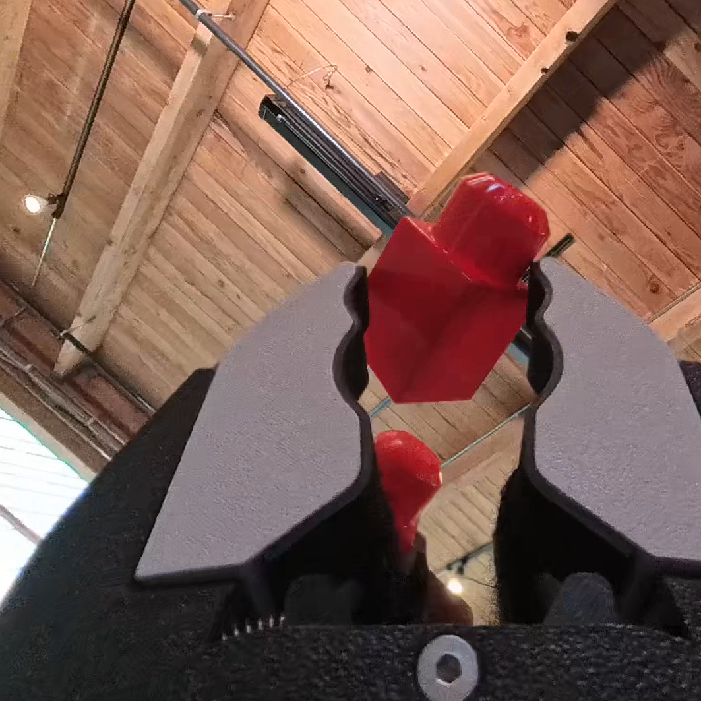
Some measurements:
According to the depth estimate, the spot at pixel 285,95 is 2.24 m from the camera.
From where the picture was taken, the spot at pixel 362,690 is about 0.05 m away.
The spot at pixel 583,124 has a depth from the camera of 2.09 m.
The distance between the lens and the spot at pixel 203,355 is 4.09 m.
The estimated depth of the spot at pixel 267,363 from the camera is 0.10 m.
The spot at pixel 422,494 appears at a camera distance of 0.18 m.
